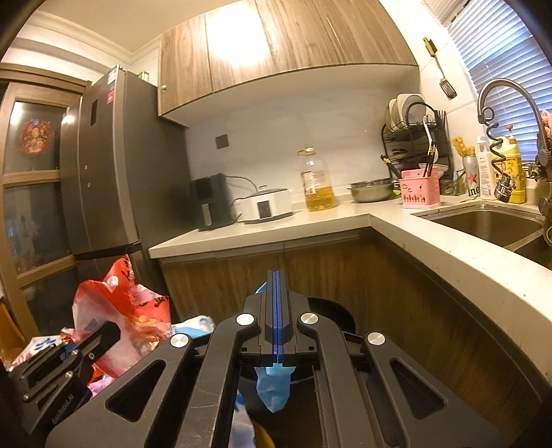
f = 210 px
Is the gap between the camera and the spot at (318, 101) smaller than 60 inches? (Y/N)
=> Y
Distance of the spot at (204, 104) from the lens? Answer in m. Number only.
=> 1.047
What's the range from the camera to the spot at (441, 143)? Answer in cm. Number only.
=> 74.9
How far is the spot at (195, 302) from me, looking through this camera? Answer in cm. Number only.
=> 92.1
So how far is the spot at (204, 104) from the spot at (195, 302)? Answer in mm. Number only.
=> 1073
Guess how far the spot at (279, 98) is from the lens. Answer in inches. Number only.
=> 47.6
